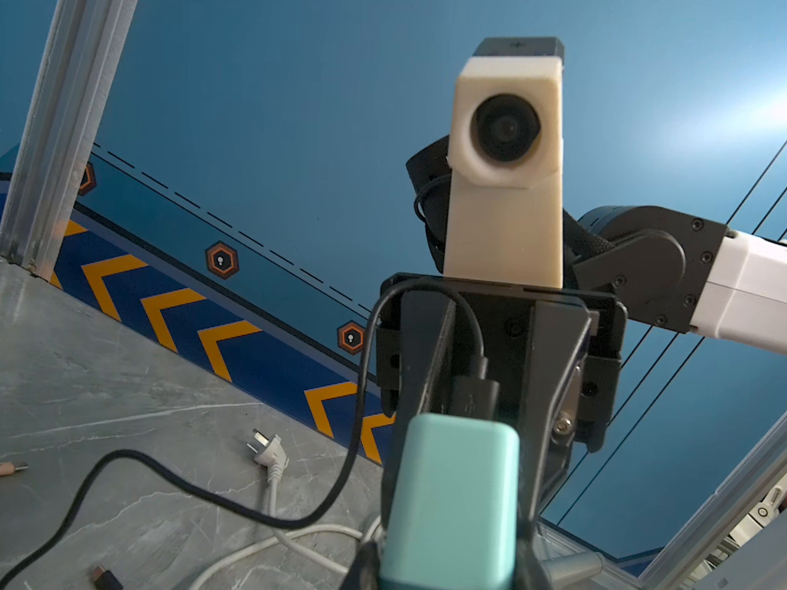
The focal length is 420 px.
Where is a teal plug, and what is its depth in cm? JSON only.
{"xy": [453, 513], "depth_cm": 8.8}
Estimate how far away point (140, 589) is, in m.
0.30
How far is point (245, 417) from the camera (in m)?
0.50
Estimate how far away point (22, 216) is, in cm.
51.3
